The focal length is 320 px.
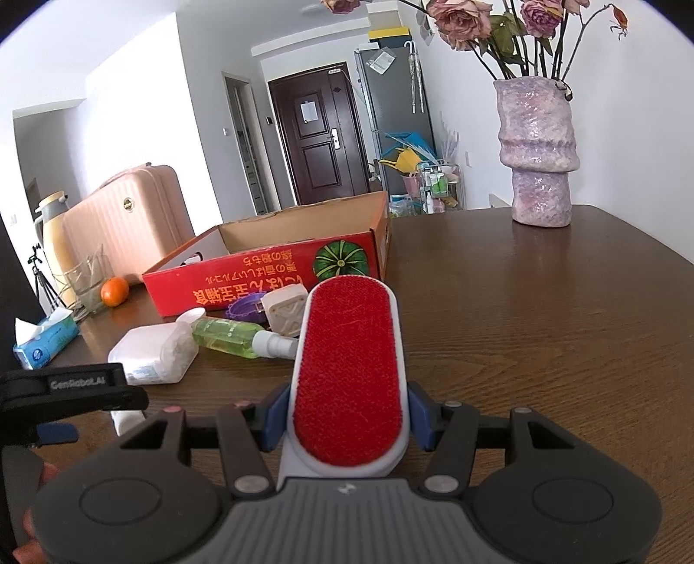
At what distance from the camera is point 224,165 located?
2785mm

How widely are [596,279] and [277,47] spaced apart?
491.4cm

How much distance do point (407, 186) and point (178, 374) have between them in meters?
2.64

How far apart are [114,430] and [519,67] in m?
0.69

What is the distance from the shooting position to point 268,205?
394.7 cm

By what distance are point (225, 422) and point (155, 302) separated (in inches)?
15.99

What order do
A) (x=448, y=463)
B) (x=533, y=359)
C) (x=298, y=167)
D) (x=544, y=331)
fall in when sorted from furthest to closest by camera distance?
(x=298, y=167) → (x=544, y=331) → (x=533, y=359) → (x=448, y=463)

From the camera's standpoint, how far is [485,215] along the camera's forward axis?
531mm

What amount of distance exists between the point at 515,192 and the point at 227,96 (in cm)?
356.9

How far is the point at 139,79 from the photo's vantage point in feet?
6.40

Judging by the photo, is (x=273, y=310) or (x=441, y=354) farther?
(x=273, y=310)

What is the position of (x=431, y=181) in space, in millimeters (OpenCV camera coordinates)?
(484, -776, 1742)

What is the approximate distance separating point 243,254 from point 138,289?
41.1 centimetres

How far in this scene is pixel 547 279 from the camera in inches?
11.96

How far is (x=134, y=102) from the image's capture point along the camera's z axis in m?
2.08

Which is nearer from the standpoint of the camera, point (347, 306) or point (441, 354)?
point (347, 306)

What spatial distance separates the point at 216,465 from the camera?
0.603 ft

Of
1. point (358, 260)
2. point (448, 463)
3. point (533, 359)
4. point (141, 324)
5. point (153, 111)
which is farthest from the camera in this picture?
point (153, 111)

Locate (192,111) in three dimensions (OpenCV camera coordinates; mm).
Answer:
(-1366, -1767, 2171)

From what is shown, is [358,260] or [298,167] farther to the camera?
[298,167]

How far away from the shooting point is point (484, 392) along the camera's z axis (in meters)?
0.20

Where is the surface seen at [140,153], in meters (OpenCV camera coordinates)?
(-2.011, -1.541, 2.354)

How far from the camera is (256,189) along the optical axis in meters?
3.55
